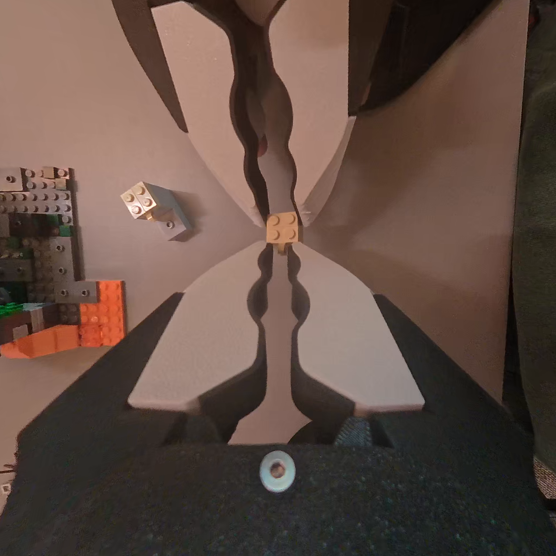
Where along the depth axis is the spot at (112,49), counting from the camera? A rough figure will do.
19 centimeters
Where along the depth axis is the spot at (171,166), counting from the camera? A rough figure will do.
20 centimeters
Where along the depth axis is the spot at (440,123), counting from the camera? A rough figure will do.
18 centimeters
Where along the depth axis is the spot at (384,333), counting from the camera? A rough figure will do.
8 centimeters
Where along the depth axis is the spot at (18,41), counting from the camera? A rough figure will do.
20 centimeters
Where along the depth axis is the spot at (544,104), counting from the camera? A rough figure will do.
17 centimeters
